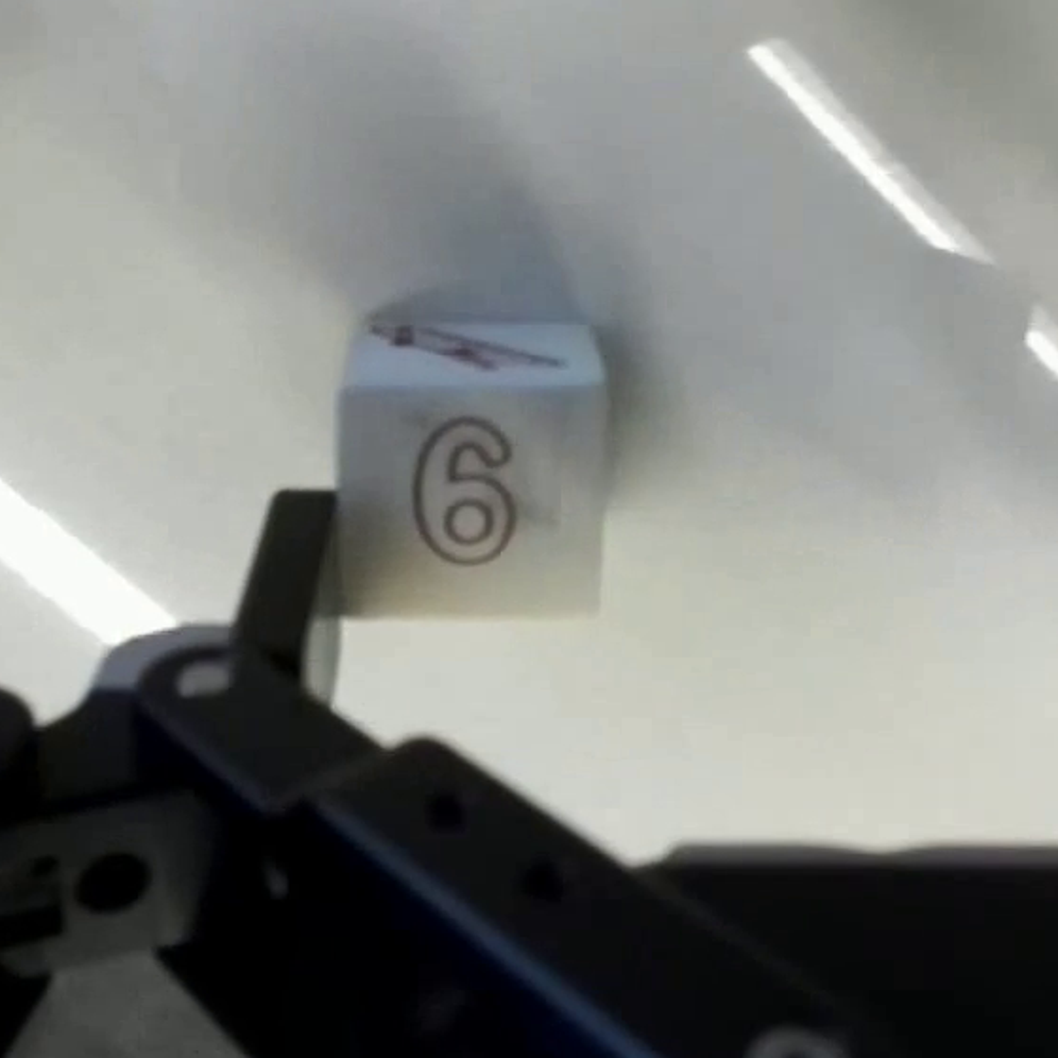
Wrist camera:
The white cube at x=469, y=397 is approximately 3.0cm in width.
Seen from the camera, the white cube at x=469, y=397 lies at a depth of 15.5cm.
